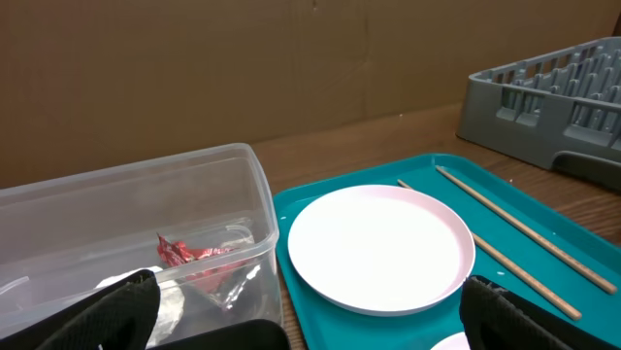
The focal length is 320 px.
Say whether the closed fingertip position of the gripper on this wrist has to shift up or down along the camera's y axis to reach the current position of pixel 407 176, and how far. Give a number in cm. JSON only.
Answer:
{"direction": "up", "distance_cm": 3.4}

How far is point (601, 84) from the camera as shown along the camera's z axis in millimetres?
658

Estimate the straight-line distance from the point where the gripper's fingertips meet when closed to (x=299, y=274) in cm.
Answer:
20.6

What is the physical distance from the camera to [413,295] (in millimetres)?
282

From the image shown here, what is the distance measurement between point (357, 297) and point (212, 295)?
0.419ft

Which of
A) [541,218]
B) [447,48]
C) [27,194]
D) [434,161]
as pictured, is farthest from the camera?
[447,48]

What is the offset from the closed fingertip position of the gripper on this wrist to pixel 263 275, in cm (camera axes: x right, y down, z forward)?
(-3.3, 3.9, 13.5)

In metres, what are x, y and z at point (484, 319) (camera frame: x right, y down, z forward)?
(0.046, 0.038, 0.083)

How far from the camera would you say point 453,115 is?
65.3 centimetres

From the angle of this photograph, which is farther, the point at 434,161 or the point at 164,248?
the point at 434,161

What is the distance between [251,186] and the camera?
1.132ft

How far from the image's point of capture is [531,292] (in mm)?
278

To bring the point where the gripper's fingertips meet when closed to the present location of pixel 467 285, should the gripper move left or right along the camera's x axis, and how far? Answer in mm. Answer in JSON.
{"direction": "right", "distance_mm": 47}

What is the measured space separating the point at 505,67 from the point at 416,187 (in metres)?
0.312

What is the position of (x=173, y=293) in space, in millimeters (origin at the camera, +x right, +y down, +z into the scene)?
(-110, 93, 252)

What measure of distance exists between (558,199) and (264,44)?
0.489m

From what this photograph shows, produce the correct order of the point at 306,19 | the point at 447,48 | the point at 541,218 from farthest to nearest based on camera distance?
the point at 447,48, the point at 306,19, the point at 541,218

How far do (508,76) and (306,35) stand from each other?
14.89 inches

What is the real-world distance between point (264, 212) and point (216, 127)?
382mm

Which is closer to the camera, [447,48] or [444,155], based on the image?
[444,155]

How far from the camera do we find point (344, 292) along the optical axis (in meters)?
0.292

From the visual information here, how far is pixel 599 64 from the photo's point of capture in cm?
66.5

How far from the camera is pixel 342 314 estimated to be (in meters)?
0.277

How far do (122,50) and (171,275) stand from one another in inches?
17.00

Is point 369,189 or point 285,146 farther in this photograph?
point 285,146

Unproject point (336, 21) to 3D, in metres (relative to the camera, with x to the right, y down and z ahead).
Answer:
(0.046, -0.275, 0.558)

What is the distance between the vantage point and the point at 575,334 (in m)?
0.060
